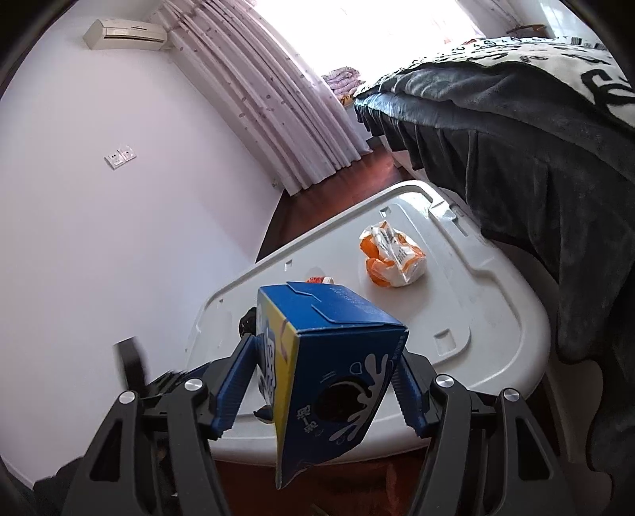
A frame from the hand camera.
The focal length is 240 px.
**What's the distance to the surface at 295,446 from the camera position? A rough figure will do.**
3 inches.

**Estimate the camera's range to the surface at 243,72. A rough figure will do.**
54 inches.

**Check: the surface at 204,335 nearer than 13 inches to camera? True or false?**
False.

**So which is further, the surface at 413,405 or the surface at 244,249?**
The surface at 244,249.

**From the camera's viewpoint, is the surface at 244,404 closer in than the surface at 475,135? True or false?**
False.

